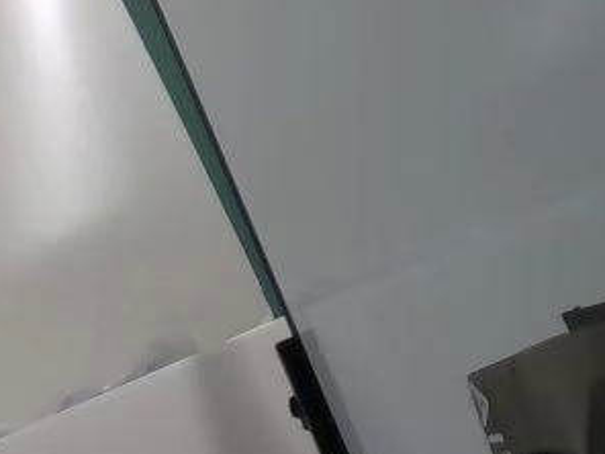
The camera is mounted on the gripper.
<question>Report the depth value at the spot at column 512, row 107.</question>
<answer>408 millimeters</answer>
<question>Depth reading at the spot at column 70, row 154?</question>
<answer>1296 millimeters</answer>
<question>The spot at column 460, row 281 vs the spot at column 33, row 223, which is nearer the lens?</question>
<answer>the spot at column 460, row 281</answer>
